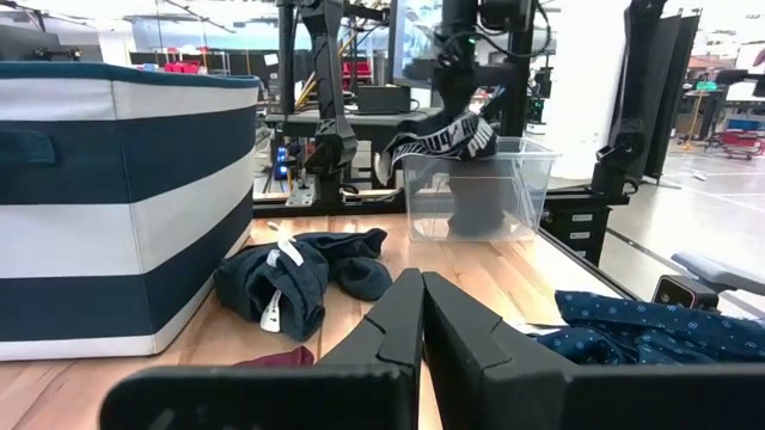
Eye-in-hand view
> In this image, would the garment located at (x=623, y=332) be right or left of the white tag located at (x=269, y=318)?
Right
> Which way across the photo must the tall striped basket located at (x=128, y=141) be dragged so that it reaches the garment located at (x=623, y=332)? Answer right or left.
Right
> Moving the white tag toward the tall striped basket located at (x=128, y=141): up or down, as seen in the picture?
Up
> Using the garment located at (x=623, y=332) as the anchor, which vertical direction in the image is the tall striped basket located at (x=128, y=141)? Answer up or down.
Up
